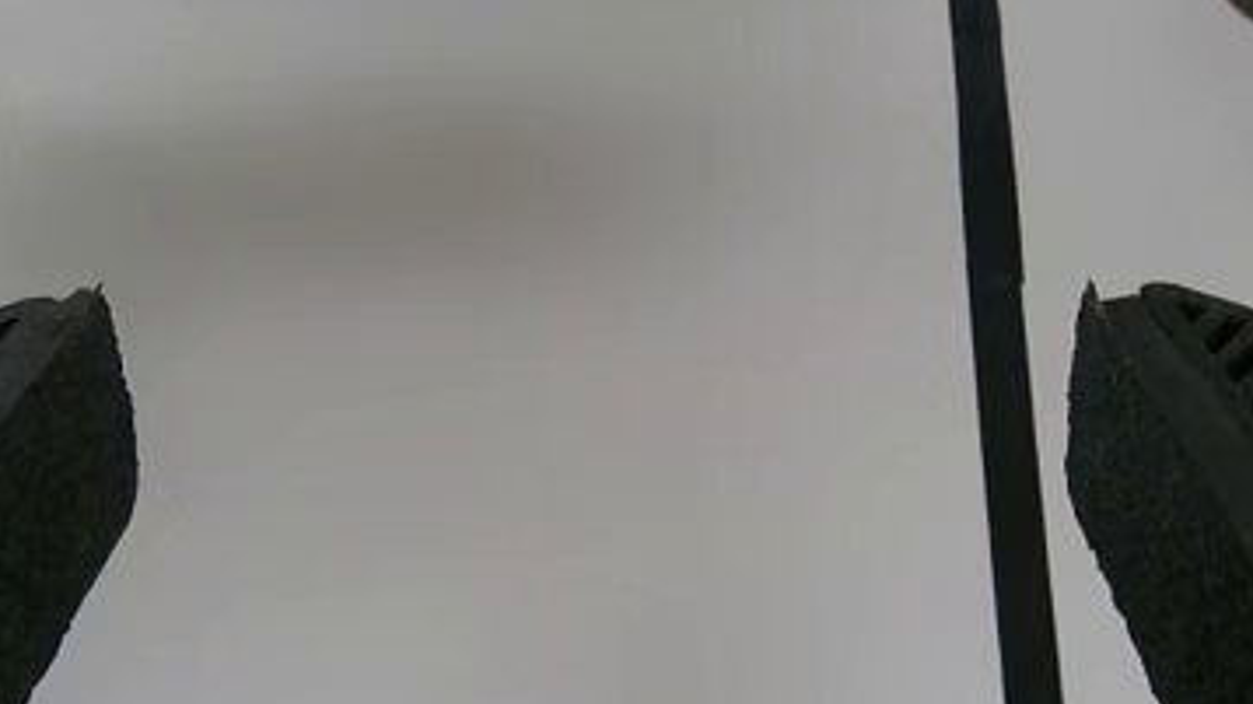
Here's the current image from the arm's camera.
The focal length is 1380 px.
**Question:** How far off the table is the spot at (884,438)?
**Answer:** Around 0.0 cm

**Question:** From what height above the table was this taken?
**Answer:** Around 43.3 cm

